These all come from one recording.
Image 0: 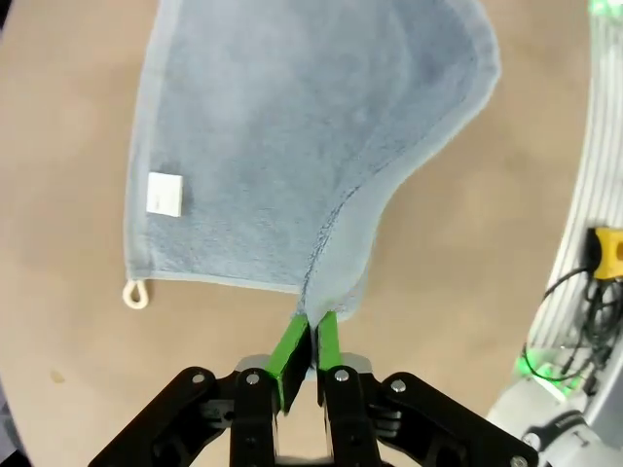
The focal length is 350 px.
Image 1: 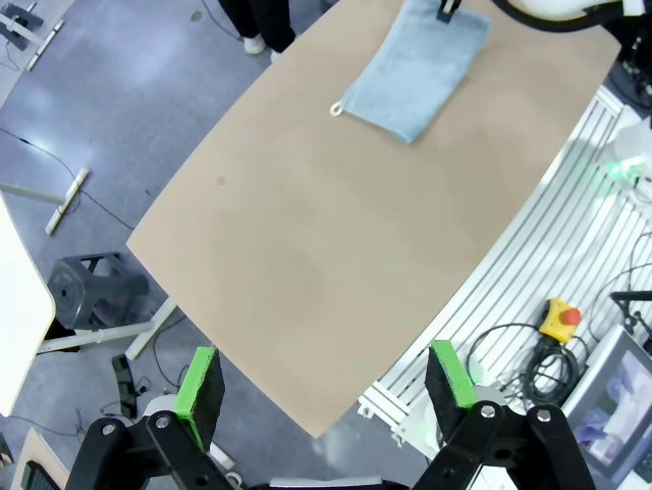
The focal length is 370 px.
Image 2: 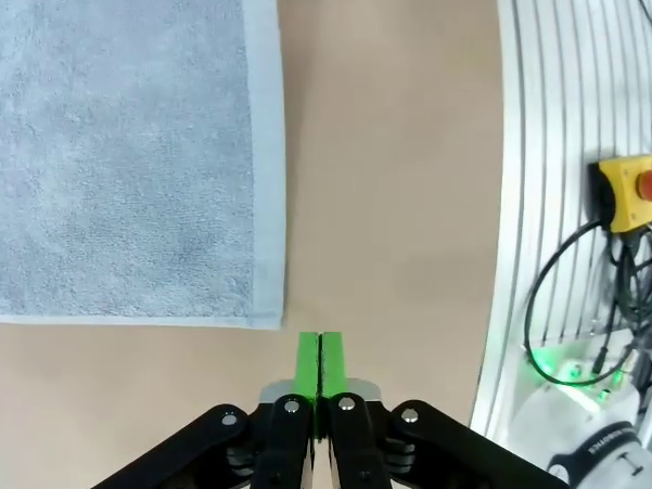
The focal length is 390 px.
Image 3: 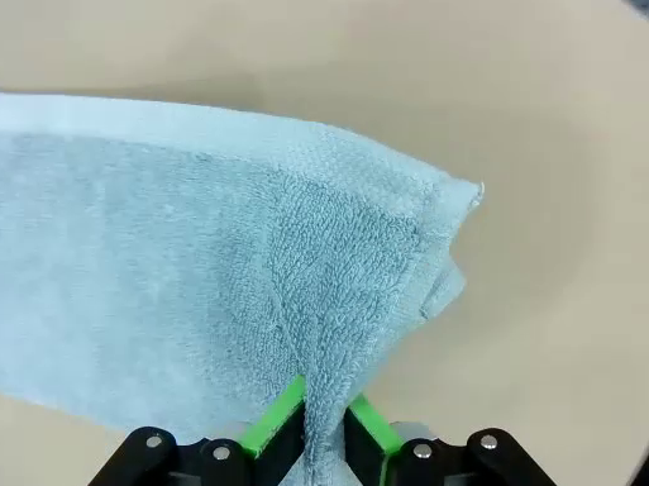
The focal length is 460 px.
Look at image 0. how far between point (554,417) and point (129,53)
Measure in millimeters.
The distance separating point (554,417) and point (129,53) is roughly 700 millimeters.

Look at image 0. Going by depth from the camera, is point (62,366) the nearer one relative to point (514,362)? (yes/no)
Yes

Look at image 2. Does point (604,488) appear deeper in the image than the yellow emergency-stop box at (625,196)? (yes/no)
No

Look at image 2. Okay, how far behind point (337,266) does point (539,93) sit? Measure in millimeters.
Measured from the camera, point (539,93) sits behind point (337,266) by 129 millimeters.

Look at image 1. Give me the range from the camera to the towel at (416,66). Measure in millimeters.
The scene depth at the towel at (416,66) is 680 millimeters.

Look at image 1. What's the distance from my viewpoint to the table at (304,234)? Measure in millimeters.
Seen from the camera, the table at (304,234) lies at a depth of 707 millimeters.

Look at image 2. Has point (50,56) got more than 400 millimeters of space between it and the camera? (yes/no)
No

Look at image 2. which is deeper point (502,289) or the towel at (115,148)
Between point (502,289) and the towel at (115,148), the greater distance from the camera belongs to point (502,289).

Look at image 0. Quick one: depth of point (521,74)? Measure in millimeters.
Seen from the camera, point (521,74) lies at a depth of 258 millimeters.

